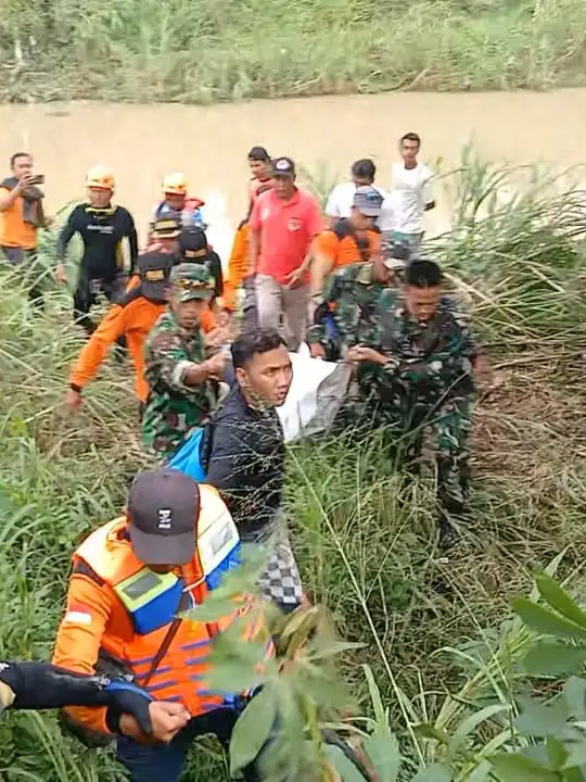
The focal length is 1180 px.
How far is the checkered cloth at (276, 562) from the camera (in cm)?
272.9
